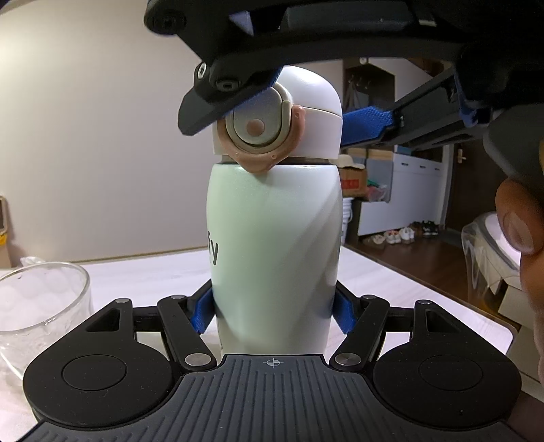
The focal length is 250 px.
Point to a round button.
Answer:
(257, 126)

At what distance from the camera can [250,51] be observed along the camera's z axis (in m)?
0.049

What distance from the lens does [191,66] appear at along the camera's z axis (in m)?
0.942

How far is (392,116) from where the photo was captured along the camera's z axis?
111 millimetres
